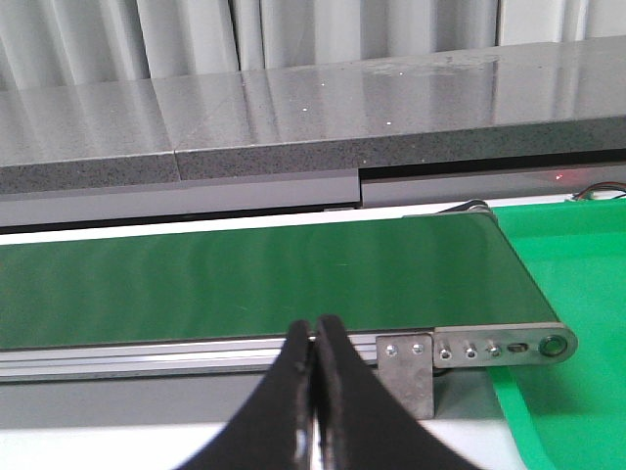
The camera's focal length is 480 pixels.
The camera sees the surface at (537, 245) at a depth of 0.494 m.
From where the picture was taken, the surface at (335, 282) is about 0.350 m away.
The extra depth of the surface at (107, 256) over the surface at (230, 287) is 0.064 m.
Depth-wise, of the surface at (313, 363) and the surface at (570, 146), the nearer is the surface at (313, 363).
